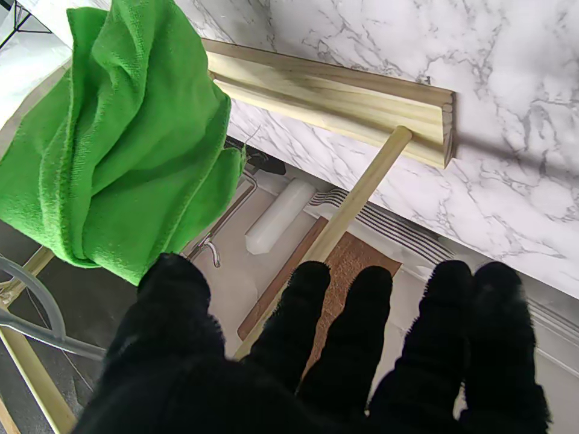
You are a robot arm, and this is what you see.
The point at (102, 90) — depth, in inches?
9.9 inches

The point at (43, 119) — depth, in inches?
11.3 inches

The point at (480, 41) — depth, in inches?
6.9 inches

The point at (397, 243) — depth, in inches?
19.7 inches

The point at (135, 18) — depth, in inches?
9.6 inches

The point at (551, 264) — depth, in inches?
13.0 inches

